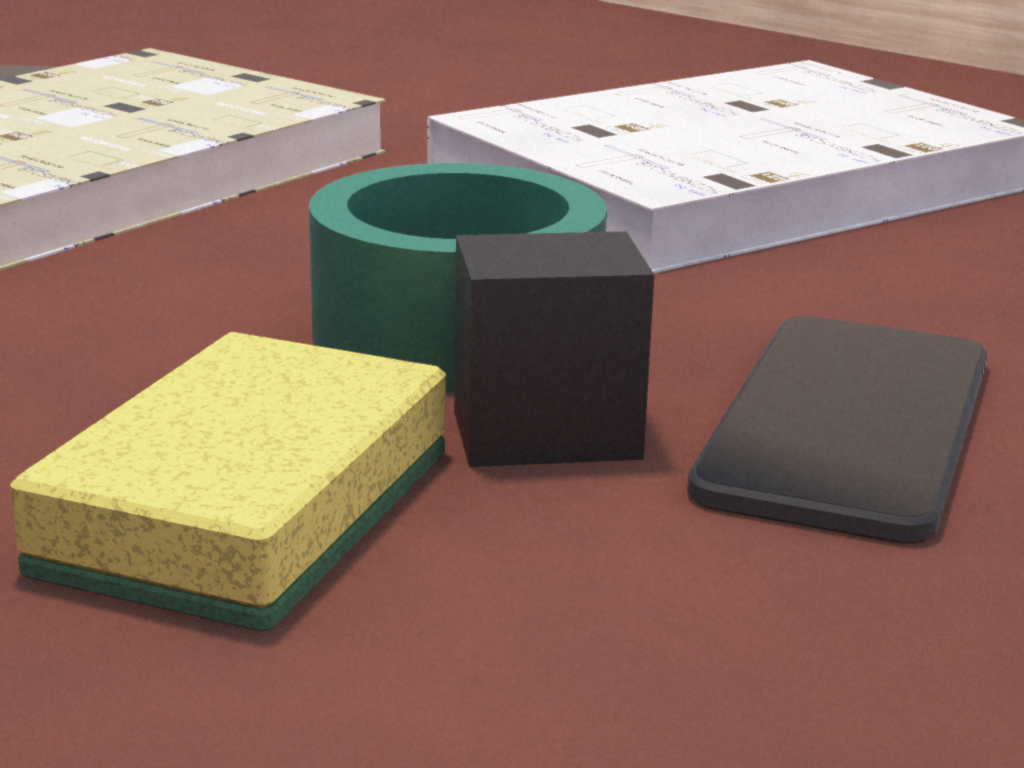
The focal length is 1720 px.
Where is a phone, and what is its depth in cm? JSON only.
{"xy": [845, 430], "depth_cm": 52.0}
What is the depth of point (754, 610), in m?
0.437
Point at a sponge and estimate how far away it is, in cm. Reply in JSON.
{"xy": [231, 479], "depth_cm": 43.6}
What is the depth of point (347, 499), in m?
0.453
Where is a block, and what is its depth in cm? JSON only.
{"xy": [551, 347], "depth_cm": 49.8}
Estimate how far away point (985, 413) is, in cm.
55.4
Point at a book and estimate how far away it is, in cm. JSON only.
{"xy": [748, 155], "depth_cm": 73.2}
